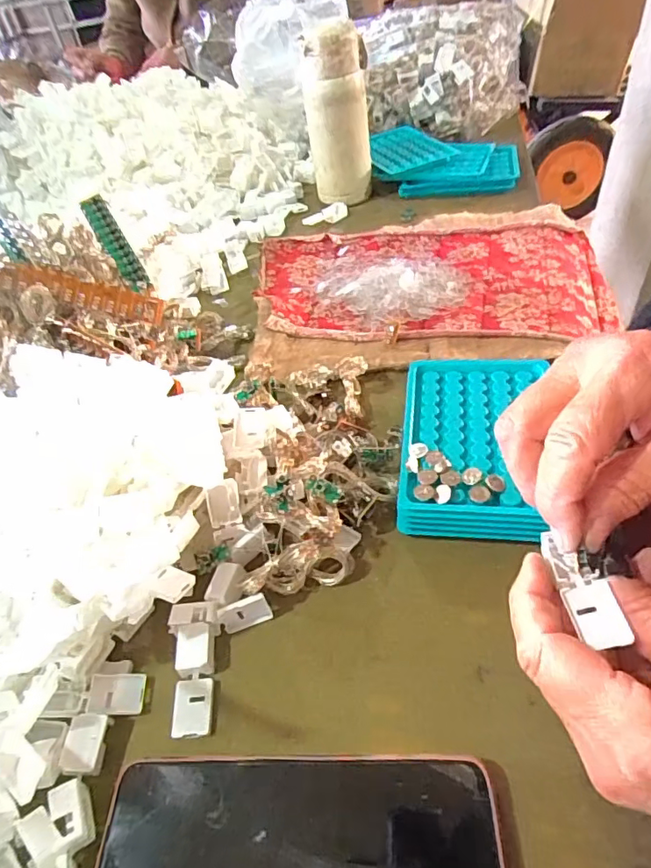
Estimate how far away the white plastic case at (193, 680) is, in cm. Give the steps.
Endpoints: (196, 622), (191, 738)
True span ≈ 6.1 cm
Span in the image = √((196 - 191)² + (738 - 622)²) = 116 px
Focal length ≈ 530 px
Distance from the camera = focal length · true span / span in the image = 530 · 6.1 / 116 = 27.9 cm
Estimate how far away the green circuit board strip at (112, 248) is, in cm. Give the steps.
Endpoints: (87, 199), (142, 291)
True span ≈ 9.3 cm
Span in the image = √((142 - 87)² + (291 - 199)²) = 107 px
Distance from the camera = focal length · true span / span in the image = 530 · 9.3 / 107 = 46.1 cm
